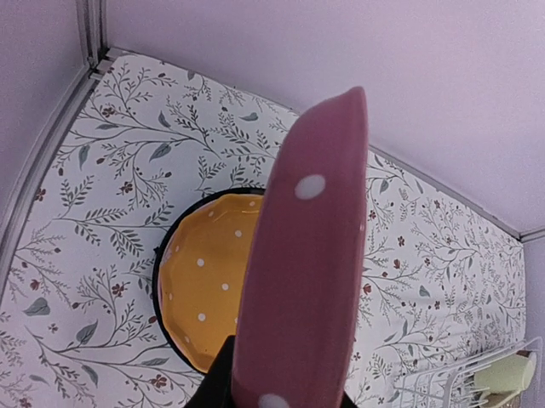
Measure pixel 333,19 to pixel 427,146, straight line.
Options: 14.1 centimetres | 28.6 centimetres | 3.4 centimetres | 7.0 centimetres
28.6 centimetres

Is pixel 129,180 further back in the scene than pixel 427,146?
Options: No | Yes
No

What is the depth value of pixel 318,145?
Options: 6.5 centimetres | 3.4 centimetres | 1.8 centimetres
6.5 centimetres

